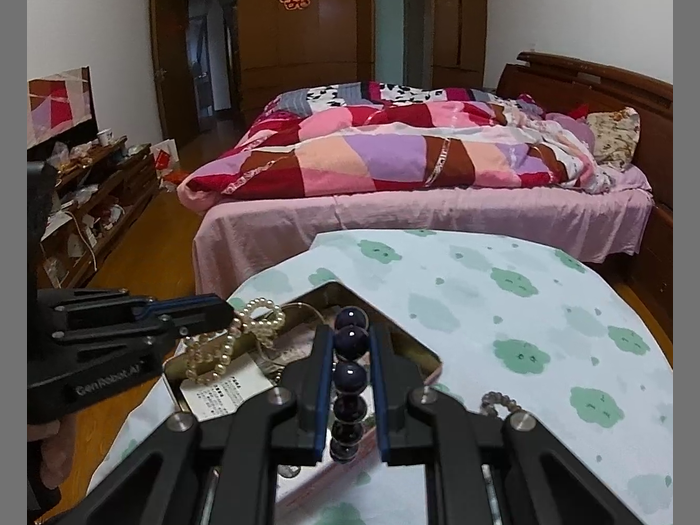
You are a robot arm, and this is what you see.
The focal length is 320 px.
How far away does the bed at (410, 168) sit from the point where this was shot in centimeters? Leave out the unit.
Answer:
94.5
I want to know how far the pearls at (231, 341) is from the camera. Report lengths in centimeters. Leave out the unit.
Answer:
20.2
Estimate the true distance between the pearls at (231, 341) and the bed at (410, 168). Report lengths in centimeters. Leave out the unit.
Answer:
85.9
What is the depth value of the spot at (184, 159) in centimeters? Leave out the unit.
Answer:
288.8
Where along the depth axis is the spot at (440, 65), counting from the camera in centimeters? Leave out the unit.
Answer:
281.3
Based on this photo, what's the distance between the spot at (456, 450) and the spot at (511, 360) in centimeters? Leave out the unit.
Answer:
28.5
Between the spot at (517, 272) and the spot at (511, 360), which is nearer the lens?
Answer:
spot at (511, 360)
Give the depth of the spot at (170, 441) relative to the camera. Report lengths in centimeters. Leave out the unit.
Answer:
5.8
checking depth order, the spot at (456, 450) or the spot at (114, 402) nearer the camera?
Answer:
spot at (456, 450)
